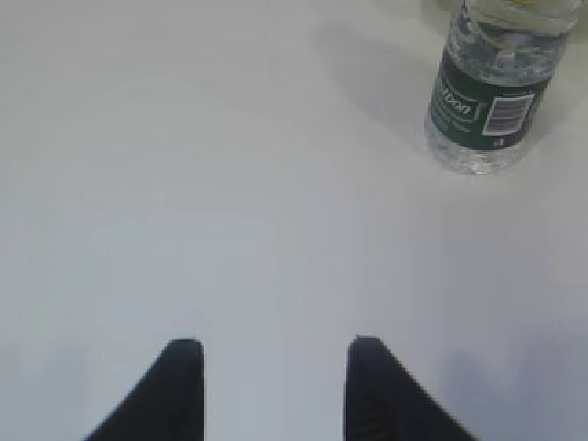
Which of the green label at pixel (x=484, y=108) or the point at (x=57, y=137) is the shorter distance from the camera? -> The green label at pixel (x=484, y=108).
the depth at the point at (x=300, y=112) in centimeters? -> 44.4 cm.
Compute the depth of the point at (x=473, y=163) in camera coordinates. Report lengths in centimeters. -> 40.6 cm.
The point at (x=208, y=214) from the point at (x=57, y=137), distance in centimeters? -> 12.0 cm.
how far away is the point at (x=135, y=75) from the camera in this shot
Report lengths in centimeters. -> 46.3 cm.
